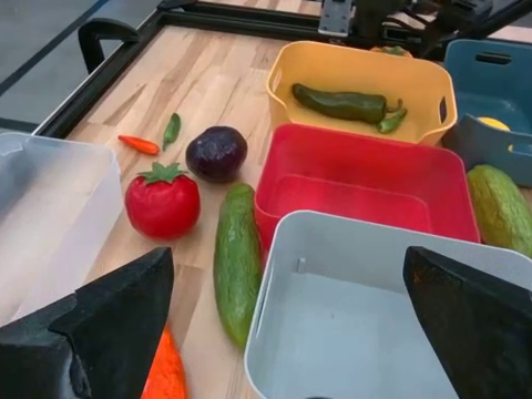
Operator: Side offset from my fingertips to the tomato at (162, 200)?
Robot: left 9.2 cm
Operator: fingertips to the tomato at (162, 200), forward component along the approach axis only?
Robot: 19.5 cm
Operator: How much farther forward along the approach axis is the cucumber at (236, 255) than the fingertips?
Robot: 16.8 cm
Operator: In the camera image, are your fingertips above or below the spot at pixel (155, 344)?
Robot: above
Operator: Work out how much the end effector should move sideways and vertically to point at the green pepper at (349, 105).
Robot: right 11.0 cm; up 1.6 cm
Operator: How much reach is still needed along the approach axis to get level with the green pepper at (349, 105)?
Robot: 38.6 cm
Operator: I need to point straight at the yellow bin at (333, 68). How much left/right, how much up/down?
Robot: right 9.2 cm; up 6.3 cm
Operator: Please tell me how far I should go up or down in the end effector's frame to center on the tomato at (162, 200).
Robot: down 4.7 cm
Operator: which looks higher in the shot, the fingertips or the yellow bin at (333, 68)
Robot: the yellow bin at (333, 68)
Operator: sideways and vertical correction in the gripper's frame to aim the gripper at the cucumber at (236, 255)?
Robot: left 2.7 cm; down 8.6 cm
